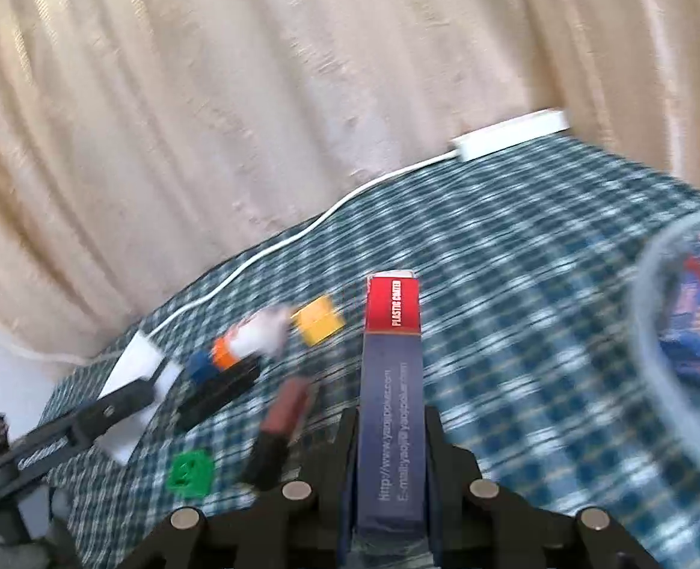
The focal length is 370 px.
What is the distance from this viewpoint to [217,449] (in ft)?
0.87

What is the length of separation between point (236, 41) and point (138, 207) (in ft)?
0.94

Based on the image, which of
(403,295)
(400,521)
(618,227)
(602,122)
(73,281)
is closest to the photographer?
(400,521)

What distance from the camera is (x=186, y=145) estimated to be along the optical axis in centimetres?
47.8

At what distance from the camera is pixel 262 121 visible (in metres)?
0.47

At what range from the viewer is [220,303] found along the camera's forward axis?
48.9 cm

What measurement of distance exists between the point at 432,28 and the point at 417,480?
0.53m

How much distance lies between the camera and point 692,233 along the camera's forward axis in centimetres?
15.8

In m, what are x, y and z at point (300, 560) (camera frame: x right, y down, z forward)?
(-0.012, 0.056, 0.061)

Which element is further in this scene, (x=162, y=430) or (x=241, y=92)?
(x=241, y=92)

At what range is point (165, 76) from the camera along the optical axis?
0.42m

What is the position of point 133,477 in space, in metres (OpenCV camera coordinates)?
(-0.222, 0.182, 0.285)

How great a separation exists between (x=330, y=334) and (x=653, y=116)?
56.5 cm

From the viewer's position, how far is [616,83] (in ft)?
1.28

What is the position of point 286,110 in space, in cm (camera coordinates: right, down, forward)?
(-9.0, -23.8, 46.3)

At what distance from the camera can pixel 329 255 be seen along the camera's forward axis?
0.44 metres

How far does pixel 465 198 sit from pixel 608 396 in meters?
0.29

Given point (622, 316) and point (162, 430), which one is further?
point (162, 430)

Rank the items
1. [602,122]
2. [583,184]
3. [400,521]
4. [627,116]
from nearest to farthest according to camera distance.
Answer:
[400,521], [583,184], [602,122], [627,116]

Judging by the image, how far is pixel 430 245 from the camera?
34.9 cm

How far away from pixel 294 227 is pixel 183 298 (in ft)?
0.74

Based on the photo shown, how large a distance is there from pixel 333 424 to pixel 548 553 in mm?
192

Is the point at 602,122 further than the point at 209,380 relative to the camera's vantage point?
Yes
